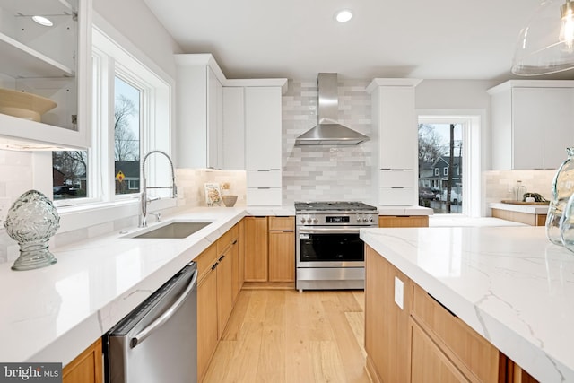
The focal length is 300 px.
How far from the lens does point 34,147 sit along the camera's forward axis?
3.92ft

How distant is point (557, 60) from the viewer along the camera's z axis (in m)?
1.60

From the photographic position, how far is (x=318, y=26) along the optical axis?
8.64 feet

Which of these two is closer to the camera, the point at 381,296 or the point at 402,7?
the point at 381,296

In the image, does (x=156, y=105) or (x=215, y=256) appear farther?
(x=156, y=105)

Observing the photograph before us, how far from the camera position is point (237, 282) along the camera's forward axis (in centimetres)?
282

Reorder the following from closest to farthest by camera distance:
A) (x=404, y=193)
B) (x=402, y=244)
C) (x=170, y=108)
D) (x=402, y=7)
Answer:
(x=402, y=244) < (x=402, y=7) < (x=170, y=108) < (x=404, y=193)

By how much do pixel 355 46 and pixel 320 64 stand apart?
0.51 metres

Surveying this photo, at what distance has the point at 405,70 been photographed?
142 inches

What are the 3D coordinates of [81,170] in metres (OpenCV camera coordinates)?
(-1.29, -0.13, 1.91)

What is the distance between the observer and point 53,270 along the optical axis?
1.06 metres

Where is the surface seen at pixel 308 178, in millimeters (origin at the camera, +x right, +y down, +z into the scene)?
(285, -163, 3934)

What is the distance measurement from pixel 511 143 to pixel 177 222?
12.7ft

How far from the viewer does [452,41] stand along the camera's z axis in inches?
115

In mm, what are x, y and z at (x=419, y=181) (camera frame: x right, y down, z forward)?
(1778, -133, 4082)

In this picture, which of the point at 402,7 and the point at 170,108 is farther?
the point at 170,108

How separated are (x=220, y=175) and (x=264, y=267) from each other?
136 cm

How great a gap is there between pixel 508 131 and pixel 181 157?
12.6 feet

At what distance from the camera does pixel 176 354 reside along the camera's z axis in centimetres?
124

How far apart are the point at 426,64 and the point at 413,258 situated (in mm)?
3098

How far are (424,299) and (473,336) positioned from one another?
285 millimetres

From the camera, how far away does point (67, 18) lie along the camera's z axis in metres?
1.20

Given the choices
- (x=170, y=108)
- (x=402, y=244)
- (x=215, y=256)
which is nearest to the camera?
(x=402, y=244)
